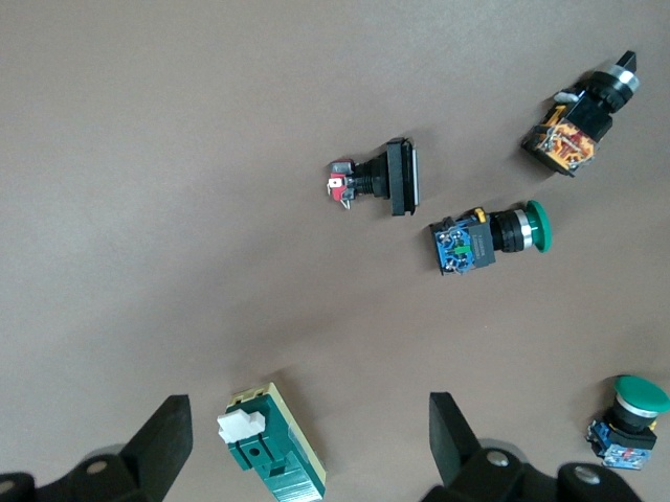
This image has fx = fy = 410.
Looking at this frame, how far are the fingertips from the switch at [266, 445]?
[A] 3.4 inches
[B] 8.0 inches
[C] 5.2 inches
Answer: B
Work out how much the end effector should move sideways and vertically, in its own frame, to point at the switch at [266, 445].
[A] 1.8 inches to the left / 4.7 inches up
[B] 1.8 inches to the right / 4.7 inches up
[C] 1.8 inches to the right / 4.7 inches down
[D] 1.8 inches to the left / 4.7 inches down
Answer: D
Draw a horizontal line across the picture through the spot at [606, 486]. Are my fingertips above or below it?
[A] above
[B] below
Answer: A
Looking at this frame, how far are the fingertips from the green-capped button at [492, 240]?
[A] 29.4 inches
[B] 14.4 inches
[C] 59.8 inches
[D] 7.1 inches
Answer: D
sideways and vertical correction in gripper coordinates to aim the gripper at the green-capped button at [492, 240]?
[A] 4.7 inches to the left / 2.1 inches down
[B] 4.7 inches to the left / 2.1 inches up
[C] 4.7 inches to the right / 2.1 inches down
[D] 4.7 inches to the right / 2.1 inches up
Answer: D
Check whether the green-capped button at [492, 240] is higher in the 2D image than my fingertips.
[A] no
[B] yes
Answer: B
